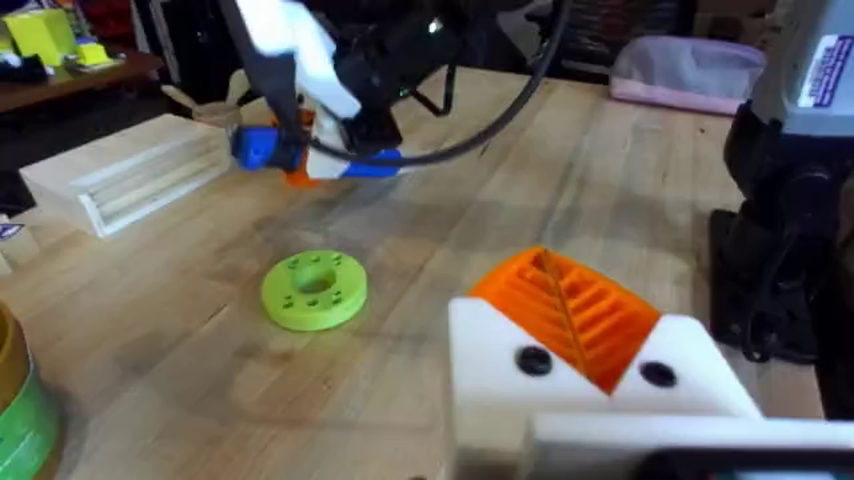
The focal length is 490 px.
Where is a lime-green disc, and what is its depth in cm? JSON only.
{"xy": [315, 282], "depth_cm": 43.2}
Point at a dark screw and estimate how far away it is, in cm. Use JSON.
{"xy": [531, 358], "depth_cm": 11.4}
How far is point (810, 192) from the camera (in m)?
0.349
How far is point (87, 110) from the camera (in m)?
2.706
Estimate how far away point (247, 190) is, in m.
0.577
